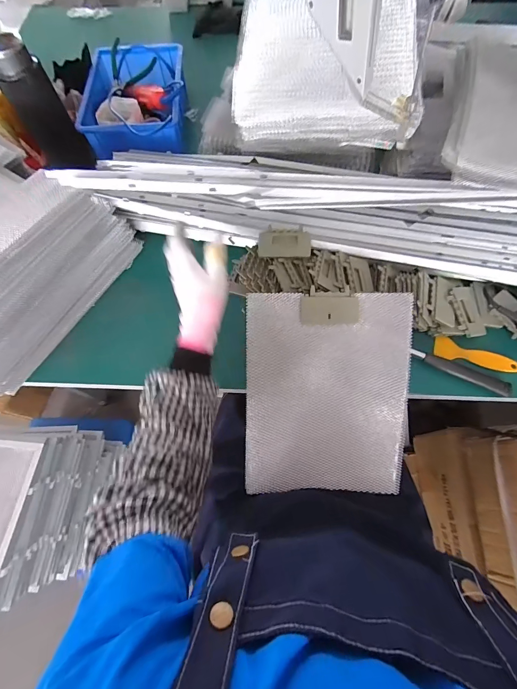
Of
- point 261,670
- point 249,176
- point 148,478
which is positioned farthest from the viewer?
point 249,176

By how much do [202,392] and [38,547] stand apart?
493 mm

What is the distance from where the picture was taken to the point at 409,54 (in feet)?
1.418

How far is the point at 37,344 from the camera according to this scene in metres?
0.515

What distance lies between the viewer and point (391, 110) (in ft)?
1.071

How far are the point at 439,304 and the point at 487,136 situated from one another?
298mm

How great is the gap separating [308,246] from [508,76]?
0.416m

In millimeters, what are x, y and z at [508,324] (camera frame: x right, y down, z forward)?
(427, -34, 535)

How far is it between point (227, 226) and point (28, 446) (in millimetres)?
514

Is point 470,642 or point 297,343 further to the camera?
point 297,343

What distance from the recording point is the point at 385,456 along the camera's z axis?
20.73 inches

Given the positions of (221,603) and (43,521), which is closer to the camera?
(221,603)

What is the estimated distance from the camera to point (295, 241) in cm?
52.1

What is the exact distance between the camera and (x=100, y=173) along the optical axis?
458mm

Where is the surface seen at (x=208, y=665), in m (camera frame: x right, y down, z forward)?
(-0.029, 0.187, 0.182)

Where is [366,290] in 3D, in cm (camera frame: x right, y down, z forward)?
(17.9, -9.0, 52.0)

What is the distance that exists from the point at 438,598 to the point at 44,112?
931 mm

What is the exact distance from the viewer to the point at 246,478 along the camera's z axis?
1.725 ft

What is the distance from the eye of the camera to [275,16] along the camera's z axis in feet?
1.528

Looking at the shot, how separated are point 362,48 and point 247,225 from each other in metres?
0.308

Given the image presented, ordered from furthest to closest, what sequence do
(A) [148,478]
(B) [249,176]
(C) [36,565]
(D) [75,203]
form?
(C) [36,565], (B) [249,176], (D) [75,203], (A) [148,478]

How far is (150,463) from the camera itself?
344mm
